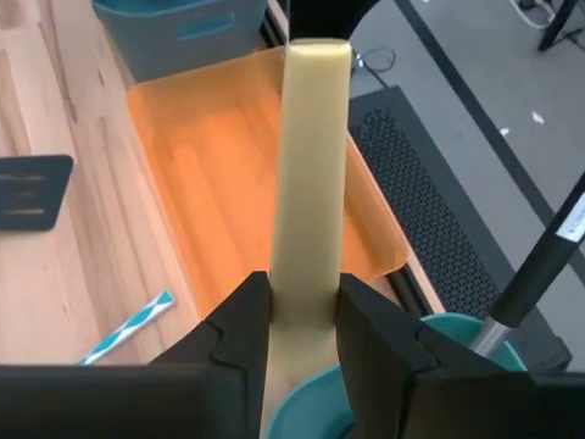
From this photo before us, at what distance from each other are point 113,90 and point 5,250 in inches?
8.08

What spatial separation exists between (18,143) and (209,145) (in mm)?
199

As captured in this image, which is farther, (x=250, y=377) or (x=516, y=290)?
(x=516, y=290)

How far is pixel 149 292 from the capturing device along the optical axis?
0.366m

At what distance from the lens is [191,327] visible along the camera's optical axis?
0.361 meters

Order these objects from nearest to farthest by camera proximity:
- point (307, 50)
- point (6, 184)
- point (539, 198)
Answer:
point (307, 50)
point (6, 184)
point (539, 198)

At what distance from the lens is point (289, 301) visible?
0.097 m

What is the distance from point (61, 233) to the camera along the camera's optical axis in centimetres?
37.3

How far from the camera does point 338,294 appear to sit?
0.323ft

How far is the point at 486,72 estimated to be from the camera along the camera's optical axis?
5.516 ft

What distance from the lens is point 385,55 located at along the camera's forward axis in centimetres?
164.5

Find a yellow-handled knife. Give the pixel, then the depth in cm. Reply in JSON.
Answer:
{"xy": [305, 171], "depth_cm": 8.7}

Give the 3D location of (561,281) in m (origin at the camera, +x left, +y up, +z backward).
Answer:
(-0.914, -0.210, -1.386)

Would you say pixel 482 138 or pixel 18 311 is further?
pixel 482 138

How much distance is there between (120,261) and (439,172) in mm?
510

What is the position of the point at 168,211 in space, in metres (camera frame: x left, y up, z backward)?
(0.126, 0.008, -0.395)

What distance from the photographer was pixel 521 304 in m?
0.253

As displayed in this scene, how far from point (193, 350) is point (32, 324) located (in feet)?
1.189
